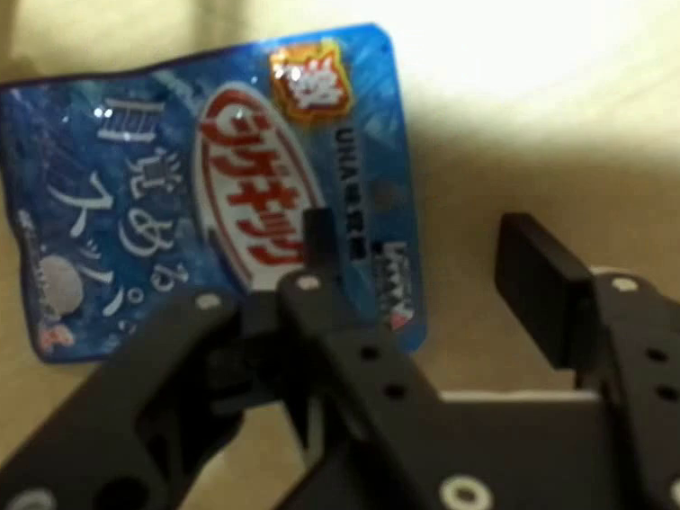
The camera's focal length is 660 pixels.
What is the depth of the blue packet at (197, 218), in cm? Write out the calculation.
Real span ≈ 11.5 cm
Edges: (19, 248), (411, 183)
Apparent span = √((411 - 19)² + (248 - 183)²) = 397 px
Depth = focal length · real span / apparent span = 660 · 11.5 / 397 = 19.1 cm
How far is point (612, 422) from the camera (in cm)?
9.2
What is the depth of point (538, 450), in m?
0.087
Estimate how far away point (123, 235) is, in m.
0.188
